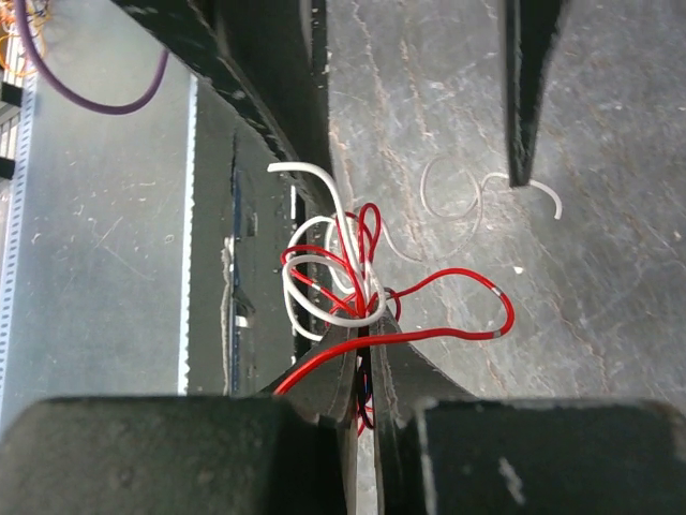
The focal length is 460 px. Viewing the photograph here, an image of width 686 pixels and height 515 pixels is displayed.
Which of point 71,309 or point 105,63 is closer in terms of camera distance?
point 71,309

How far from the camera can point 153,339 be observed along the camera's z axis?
0.42m

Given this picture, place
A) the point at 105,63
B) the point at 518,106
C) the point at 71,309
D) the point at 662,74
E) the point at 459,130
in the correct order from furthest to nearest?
the point at 105,63, the point at 71,309, the point at 459,130, the point at 662,74, the point at 518,106

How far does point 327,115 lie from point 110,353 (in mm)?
311

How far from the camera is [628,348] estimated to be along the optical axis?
20.8 cm

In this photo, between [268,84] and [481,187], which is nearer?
[268,84]

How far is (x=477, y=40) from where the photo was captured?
0.28 metres

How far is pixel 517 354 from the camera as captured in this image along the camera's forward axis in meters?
0.24

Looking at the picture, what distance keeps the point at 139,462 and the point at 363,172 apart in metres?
0.29

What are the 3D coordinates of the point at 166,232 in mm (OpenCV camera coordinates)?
(-159, -23, 429)

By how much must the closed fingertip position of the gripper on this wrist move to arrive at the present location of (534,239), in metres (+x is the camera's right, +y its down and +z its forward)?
(0.094, -0.027, 0.091)

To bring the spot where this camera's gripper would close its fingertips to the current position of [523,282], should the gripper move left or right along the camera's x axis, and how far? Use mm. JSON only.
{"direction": "right", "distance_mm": 89}

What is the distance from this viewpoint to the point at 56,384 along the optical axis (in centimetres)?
51.0

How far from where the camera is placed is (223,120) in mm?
401

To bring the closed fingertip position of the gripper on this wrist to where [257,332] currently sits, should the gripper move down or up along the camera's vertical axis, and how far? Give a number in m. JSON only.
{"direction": "down", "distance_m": 0.038}

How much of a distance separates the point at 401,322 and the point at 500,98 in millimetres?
143

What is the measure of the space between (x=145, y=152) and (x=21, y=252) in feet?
0.88

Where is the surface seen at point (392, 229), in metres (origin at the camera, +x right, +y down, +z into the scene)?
(0.032, -0.018, 0.292)

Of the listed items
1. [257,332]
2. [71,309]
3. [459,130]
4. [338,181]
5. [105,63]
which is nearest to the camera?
[459,130]

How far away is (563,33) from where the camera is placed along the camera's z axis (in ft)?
0.80

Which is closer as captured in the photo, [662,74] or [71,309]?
[662,74]

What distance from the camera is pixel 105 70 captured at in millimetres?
548

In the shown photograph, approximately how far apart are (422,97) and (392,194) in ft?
0.21

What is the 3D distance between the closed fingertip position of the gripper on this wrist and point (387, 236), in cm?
15.0

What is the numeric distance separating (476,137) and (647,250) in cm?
11.0

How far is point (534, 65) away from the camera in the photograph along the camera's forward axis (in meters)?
0.10

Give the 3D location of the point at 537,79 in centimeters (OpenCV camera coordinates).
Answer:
(4.4, -4.0, 10.1)
